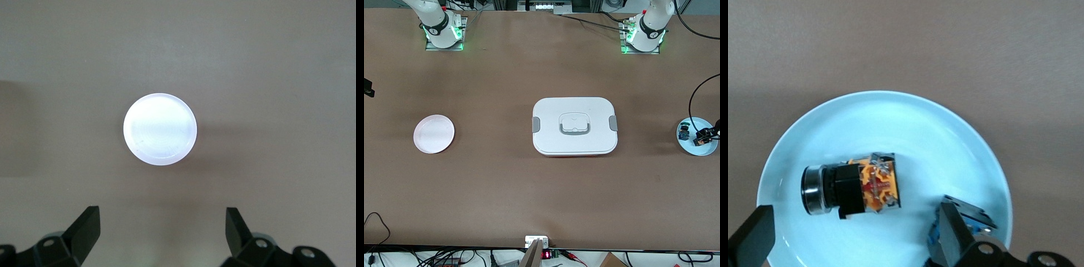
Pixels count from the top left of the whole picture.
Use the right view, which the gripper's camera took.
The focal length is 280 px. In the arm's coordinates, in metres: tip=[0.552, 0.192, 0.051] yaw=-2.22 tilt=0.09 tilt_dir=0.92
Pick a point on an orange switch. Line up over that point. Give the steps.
Orange switch: at (852, 186)
Going straight down, the gripper lands at: (864, 192)
Gap right in the image ≈ -0.008 m
Gap up in the image ≈ 0.004 m
Image right, in the arm's axes = (cos(yaw), sin(yaw)) = (cos(-2.22), sin(-2.22)) = (-0.605, -0.797)
Image up, in the arm's axes = (-sin(yaw), cos(yaw)) = (0.797, -0.605)
Move = gap right × image right + gap up × image up = -0.008 × (-0.605, -0.797) + 0.004 × (0.797, -0.605) = (0.008, 0.004) m
Goal = tip + move = (0.552, 0.192) + (0.008, 0.004) = (0.560, 0.196) m
Distance to move = √(0.008² + 0.004²) = 0.009 m
Lined up already (within 0.02 m)? 0.009 < 0.02, so yes
